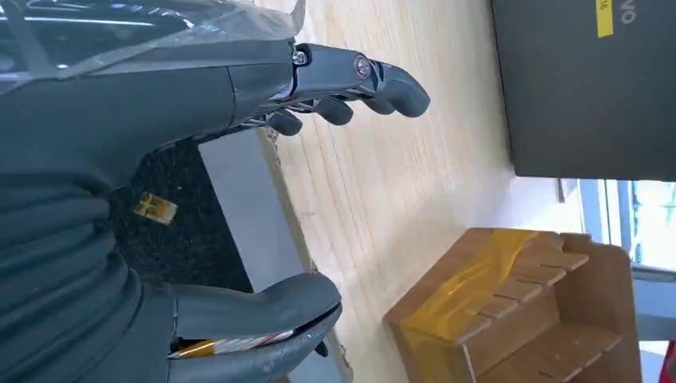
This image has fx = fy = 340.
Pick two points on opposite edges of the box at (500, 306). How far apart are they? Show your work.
True size ≈ 20.6 cm
Edge pixels: (394, 306), (633, 306)
Apparent size = 633 - 394 = 239 px
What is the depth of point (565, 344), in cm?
31.6
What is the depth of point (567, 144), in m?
0.369
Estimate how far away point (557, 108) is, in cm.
36.6
